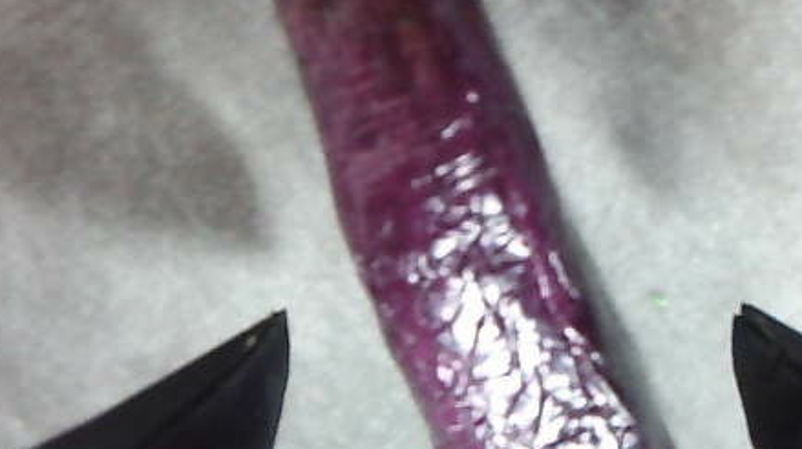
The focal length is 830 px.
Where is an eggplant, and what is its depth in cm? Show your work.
Location: (470, 278)
Opposite edges: (342, 229), (539, 147)
Span in pixels = √((539 − 342)² + (229 − 147)²) = 213 px
Actual span ≈ 3.3 cm
Depth = focal length × actual span ÷ span in pixels = 830 × 3.3 ÷ 213 = 12.9 cm
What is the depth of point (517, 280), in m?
0.126
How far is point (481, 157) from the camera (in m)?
0.122
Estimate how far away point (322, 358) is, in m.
0.158
